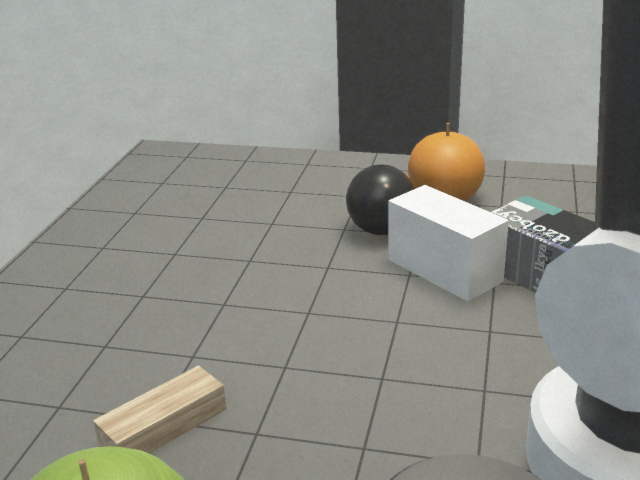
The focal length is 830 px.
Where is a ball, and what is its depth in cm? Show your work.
Location: (375, 196)
Endpoints: (358, 226), (393, 166)
Apparent size = √((393 - 358)² + (226 - 166)²) = 69 px
Real size ≈ 5.0 cm
Distance = focal length × real size / apparent size = 830 × 5.0 / 69 = 60.1 cm
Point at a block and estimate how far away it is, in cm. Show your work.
Location: (162, 412)
Endpoints: (149, 392), (173, 439)
Apparent size = √((173 - 149)² + (439 - 392)²) = 53 px
Real size ≈ 2.9 cm
Distance = focal length × real size / apparent size = 830 × 2.9 / 53 = 45.4 cm
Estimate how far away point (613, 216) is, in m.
0.334
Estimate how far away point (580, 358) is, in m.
0.354
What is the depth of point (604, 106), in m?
0.325
